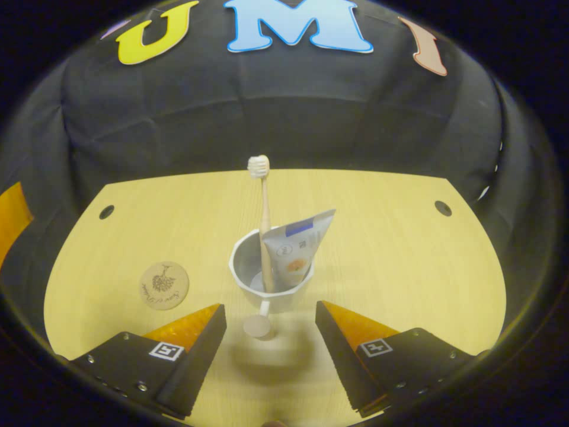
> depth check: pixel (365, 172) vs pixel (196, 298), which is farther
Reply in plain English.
Pixel (365, 172) is more distant.
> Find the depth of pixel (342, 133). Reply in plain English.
Its depth is about 46.4 cm.
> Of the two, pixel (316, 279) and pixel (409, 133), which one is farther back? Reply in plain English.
Pixel (409, 133) sits farther back.
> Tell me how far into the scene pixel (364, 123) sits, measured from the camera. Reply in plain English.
Depth: 43.2 cm.
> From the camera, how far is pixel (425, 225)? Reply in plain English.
Looks like 31.3 cm.
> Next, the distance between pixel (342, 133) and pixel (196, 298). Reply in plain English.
I get 53.7 cm.
